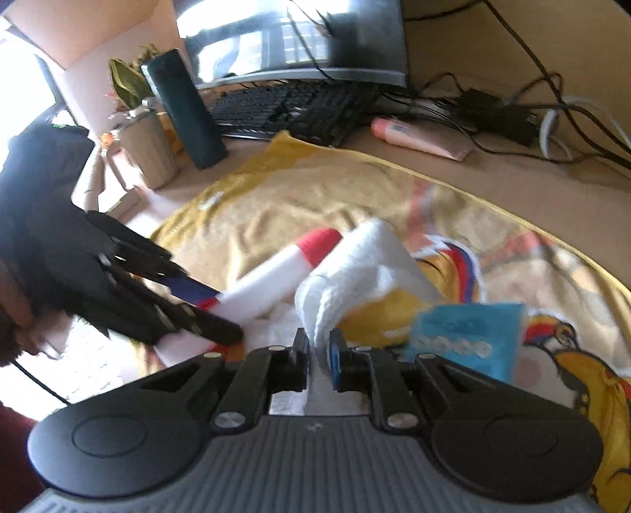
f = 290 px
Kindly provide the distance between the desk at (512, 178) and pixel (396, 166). 0.13 m or so.
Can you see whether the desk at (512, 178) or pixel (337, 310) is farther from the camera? The desk at (512, 178), I'd say.
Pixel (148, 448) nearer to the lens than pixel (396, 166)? Yep
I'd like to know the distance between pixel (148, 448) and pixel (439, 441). I'd say 0.06 m.
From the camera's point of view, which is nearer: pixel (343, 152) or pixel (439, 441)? Pixel (439, 441) is nearer.
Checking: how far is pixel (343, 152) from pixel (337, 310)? ~0.27 m
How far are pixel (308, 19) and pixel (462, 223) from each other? Somewhere around 0.32 m.
